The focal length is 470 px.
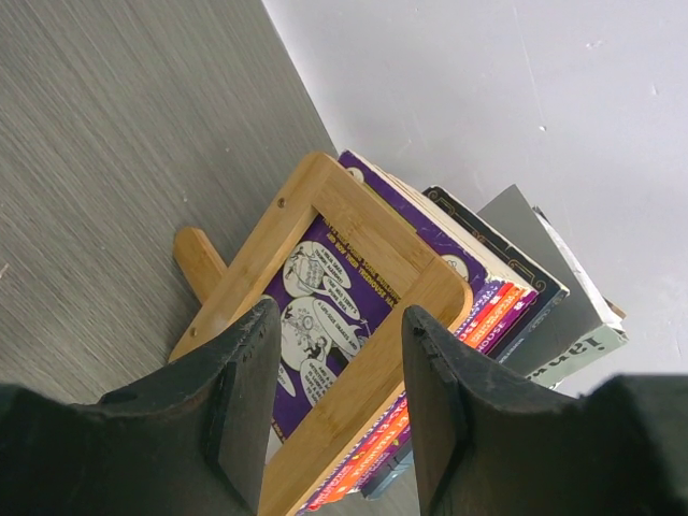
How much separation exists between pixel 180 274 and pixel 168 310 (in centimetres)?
3.1

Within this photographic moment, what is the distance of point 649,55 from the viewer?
1.366 feet

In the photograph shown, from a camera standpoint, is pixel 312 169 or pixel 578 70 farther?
pixel 578 70

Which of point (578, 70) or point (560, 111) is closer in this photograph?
point (578, 70)

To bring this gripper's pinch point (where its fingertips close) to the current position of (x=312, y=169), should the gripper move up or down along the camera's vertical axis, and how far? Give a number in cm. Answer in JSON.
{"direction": "up", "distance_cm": 7.6}

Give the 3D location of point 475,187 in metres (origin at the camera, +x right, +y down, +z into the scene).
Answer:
(0.161, -0.086, 0.565)

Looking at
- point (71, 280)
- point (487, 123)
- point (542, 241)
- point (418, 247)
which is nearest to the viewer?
point (418, 247)

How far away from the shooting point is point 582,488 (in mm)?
41

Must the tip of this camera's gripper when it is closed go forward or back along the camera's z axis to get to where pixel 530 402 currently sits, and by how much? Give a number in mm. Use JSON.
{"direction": "back", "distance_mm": 79}

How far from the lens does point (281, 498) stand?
0.263m

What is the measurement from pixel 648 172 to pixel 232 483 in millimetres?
534

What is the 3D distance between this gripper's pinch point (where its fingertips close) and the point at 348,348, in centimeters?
12.3

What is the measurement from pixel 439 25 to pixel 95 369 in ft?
1.427

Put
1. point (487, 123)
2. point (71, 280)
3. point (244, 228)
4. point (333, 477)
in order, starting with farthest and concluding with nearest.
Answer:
point (487, 123), point (244, 228), point (71, 280), point (333, 477)

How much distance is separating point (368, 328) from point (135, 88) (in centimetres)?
26.6

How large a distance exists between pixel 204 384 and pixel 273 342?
5.3cm

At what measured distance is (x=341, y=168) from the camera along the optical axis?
0.287 m

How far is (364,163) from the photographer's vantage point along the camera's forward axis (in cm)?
29.2

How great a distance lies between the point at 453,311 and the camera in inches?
8.80

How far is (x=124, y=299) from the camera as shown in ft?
1.098

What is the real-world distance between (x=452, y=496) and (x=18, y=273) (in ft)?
0.987

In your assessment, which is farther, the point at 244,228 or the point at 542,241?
the point at 244,228

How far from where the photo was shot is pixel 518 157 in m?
0.521

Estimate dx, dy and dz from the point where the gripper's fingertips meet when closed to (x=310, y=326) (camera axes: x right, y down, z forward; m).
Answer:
(-0.019, 0.023, 0.139)

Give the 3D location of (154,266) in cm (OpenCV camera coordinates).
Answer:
(-14.6, 0.6, 35.8)

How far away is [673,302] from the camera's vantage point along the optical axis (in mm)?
558

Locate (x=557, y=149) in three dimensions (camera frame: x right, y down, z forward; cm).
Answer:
(23.1, -11.7, 50.0)
